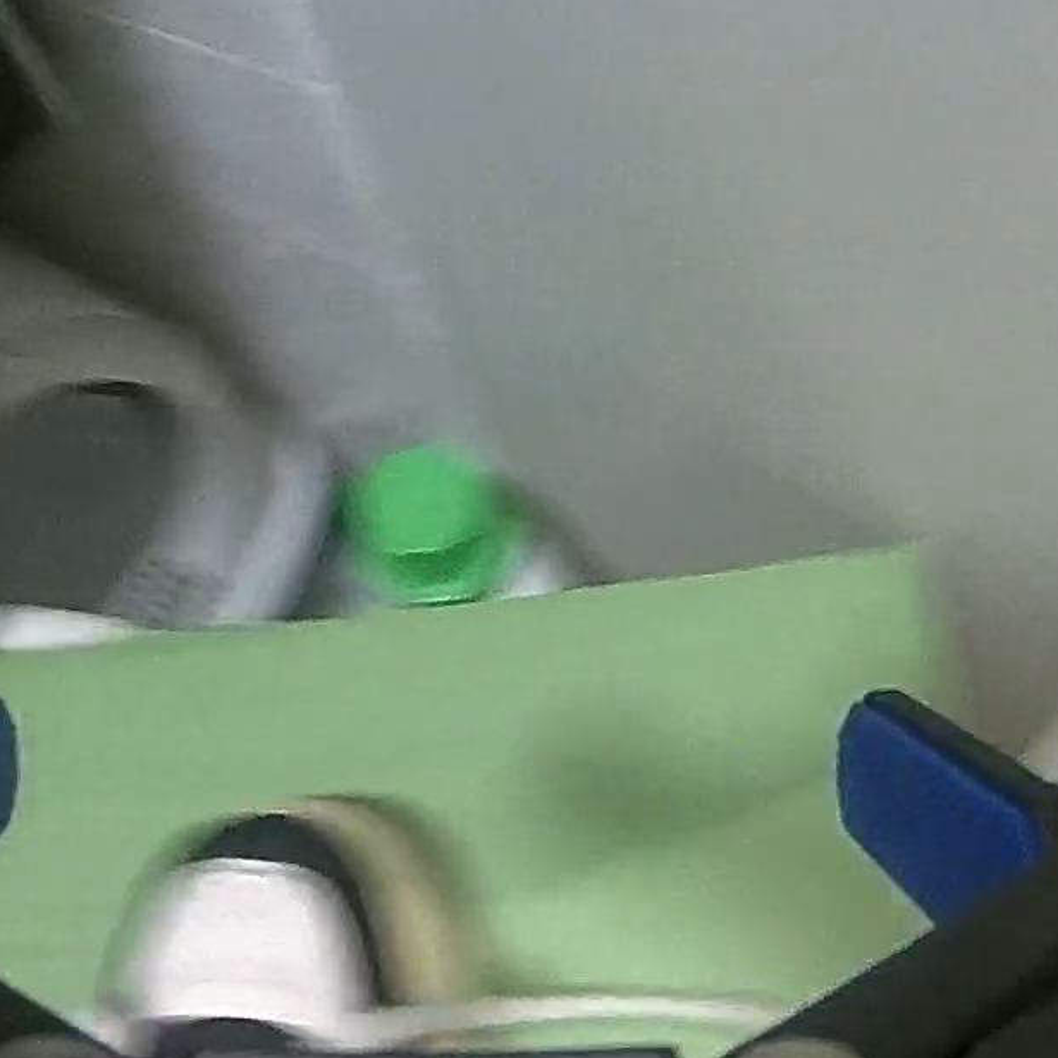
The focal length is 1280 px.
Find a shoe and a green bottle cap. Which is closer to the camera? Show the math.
Shoe: at (310, 917), depth ≈ 29.4 cm
Green bottle cap: at (436, 537), depth ≈ 47.3 cm
Comparison: 29.4 < 47.3
Closer: shoe
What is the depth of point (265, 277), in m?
0.54
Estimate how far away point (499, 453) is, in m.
0.53
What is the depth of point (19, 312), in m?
0.55
